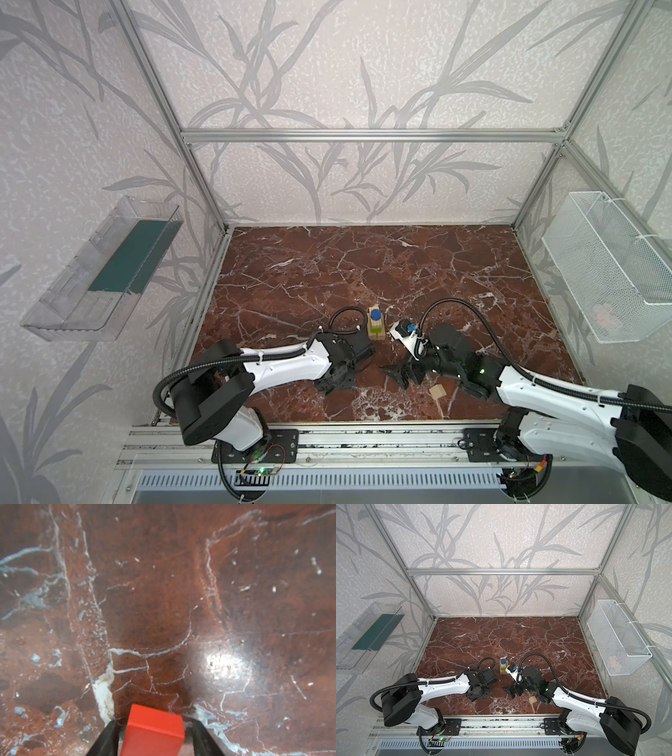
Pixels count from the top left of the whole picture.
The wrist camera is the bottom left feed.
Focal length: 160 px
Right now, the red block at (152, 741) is 1.3 cm from the gripper tips.
